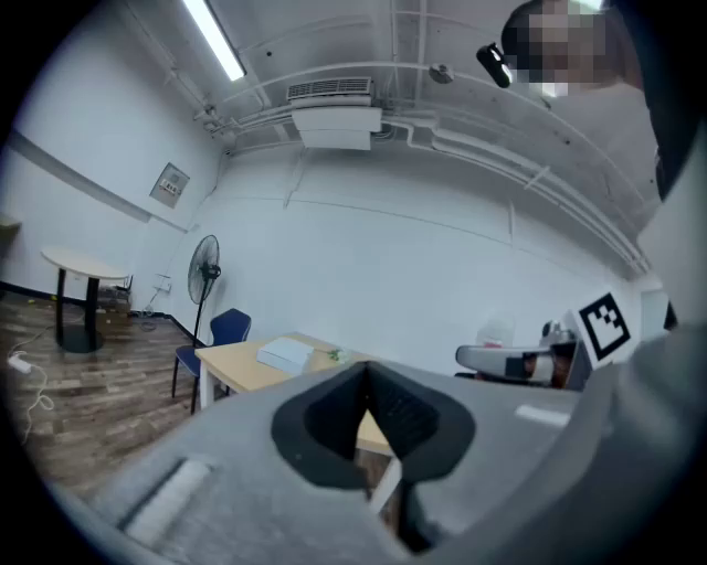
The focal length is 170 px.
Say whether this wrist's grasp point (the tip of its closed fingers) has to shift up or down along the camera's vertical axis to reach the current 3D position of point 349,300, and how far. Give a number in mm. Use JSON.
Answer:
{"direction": "down", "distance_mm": 133}

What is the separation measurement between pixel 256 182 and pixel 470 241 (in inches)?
109.75

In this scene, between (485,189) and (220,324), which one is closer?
(220,324)

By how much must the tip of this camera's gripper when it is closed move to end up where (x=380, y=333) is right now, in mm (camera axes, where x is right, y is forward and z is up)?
(176, 1274, -410)

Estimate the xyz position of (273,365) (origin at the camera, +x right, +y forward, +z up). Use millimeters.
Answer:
(-425, 721, -428)

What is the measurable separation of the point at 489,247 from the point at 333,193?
1.77 meters

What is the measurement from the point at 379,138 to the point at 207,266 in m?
2.43

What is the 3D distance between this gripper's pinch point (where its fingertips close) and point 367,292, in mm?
1363

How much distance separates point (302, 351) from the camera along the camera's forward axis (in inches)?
35.22

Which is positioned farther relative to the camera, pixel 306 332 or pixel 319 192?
pixel 319 192

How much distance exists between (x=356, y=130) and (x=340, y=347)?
211.6 cm

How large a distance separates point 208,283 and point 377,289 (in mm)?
1863

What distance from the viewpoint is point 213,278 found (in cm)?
151.5

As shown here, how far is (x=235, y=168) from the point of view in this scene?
7.038ft

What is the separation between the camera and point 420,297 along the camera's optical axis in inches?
55.23

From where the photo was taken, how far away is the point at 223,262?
69.66 inches

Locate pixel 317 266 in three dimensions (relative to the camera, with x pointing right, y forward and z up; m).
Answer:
(-0.401, 1.582, 0.131)

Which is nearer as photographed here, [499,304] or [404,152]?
[499,304]

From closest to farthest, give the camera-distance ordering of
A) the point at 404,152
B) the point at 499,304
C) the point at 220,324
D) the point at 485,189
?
the point at 220,324
the point at 499,304
the point at 485,189
the point at 404,152

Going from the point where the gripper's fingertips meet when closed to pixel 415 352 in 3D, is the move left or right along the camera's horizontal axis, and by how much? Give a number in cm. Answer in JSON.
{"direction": "right", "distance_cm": 47.5}

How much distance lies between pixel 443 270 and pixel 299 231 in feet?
4.89

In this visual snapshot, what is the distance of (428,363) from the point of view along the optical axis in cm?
128.0

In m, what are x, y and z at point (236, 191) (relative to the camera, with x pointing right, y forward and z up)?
(-1.830, 2.000, 1.331)

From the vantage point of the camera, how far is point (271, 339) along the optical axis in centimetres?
106.1

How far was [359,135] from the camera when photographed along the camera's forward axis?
4.626 feet

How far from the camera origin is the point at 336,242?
1.61m

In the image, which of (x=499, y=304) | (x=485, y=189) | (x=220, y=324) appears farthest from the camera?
(x=485, y=189)
